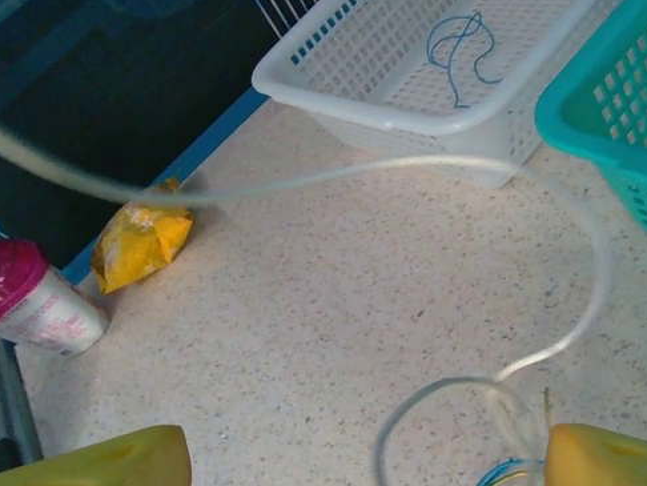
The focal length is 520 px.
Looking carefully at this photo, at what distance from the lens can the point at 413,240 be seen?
1.309 ft

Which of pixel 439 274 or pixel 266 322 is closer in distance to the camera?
pixel 439 274

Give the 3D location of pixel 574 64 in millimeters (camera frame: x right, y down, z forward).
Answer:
(134, -96, 271)

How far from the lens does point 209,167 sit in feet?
2.074

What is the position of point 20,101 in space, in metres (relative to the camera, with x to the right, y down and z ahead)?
(-0.332, -0.155, 0.597)

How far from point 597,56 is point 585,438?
254 mm

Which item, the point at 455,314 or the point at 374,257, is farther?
the point at 374,257

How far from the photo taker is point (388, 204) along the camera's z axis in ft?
1.436

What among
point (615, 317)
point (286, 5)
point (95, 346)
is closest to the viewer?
point (615, 317)

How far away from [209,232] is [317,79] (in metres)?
0.188

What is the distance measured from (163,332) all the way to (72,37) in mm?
355

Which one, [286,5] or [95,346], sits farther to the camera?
[286,5]

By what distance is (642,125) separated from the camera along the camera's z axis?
29.9 cm

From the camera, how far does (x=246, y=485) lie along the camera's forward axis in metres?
0.343

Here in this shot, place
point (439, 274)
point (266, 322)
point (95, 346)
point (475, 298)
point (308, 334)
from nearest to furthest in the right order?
1. point (475, 298)
2. point (439, 274)
3. point (308, 334)
4. point (266, 322)
5. point (95, 346)

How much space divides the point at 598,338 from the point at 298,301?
22.4 cm

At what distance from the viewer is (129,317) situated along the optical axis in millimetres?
526

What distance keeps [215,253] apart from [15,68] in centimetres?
30.5

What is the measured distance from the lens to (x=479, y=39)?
50.2cm

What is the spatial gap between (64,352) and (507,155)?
44.8 cm

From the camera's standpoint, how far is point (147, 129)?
68.2 centimetres

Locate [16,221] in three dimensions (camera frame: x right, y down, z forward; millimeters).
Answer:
(-362, -25, 638)

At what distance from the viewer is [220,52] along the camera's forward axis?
69.6cm
